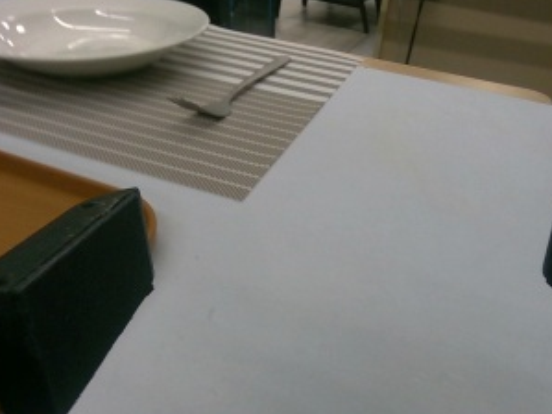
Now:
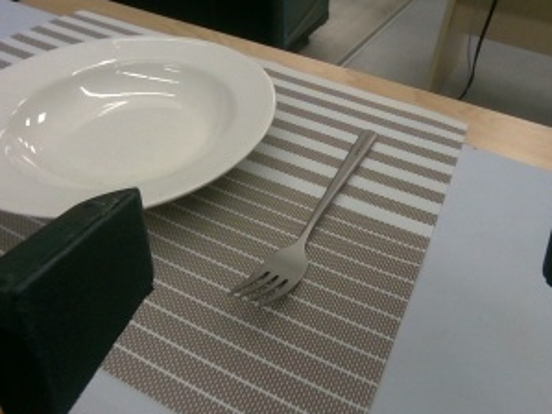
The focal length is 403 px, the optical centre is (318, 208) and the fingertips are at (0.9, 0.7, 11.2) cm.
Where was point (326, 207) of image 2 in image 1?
[245, 87]
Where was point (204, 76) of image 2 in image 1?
[155, 19]
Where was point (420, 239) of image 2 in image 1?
[317, 102]
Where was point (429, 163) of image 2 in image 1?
[329, 72]
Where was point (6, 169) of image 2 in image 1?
out of view
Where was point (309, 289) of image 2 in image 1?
[230, 121]
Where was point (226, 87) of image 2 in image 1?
[169, 20]
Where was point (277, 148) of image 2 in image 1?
[209, 62]
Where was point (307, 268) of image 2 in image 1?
[229, 112]
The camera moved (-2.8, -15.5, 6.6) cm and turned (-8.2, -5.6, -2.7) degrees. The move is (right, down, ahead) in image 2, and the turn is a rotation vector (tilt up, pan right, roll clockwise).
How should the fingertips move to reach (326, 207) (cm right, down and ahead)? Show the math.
Match in image 1: (245, 87)
Lens distortion: small
Corrected for the turn = (245, 87) rotated by (8.2, 5.6, 2.7) degrees = (290, 20)
Disparity in y = 20 − 207 = -187 px
Pixels from centre = 20 − 208 = -188 px
Depth = (focal length × move down − pixels from centre × move ahead) / disparity = (403 × (-15.5) − (-188) × 6.6) / (-187) = (-6246.5 − (-1240.8)) / (-187) = -5005.7 / (-187) = 26.8 cm
Right of the camera = (x − centre x) × depth / focal length = (326 − 318) × 26.8 / 403 = 0.5 cm
Down from the camera = (y − centre y) × depth / focal length = (207 − 208) × 26.8 / 403 = -0.1 cm
Offset = (right, down, depth) − fingertips = (0.5, -0.1, 26.8) − (0.9, 0.7, 11.2) = (-0.4, -0.8, 15.6) cm
Between the fingers? no
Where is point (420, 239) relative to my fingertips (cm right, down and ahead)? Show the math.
Match in image 1: (317, 102)
Lens distortion: small
Corrected for the turn = (317, 102) rotated by (8.2, 5.6, 2.7) degrees = (364, 38)
Disparity in y = 38 − 239 = -201 px
Pixels from centre = 38 − 208 = -170 px
Depth = (focal length × move down − pixels from centre × move ahead) / disparity = (403 × (-15.5) − (-170) × 6.6) / (-201) = (-6246.5 − (-1122)) / (-201) = -5124.5 / (-201) = 25.5 cm
Right of the camera = (x − centre x) × depth / focal length = (420 − 318) × 25.5 / 403 = 6.5 cm
Down from the camera = (y − centre y) × depth / focal length = (239 − 208) × 25.5 / 403 = 2.0 cm
Offset = (right, down, depth) − fingertips = (6.5, 2.0, 25.5) − (0.9, 0.7, 11.2) = (5.6, 1.3, 14.3) cm
Between the fingers? no
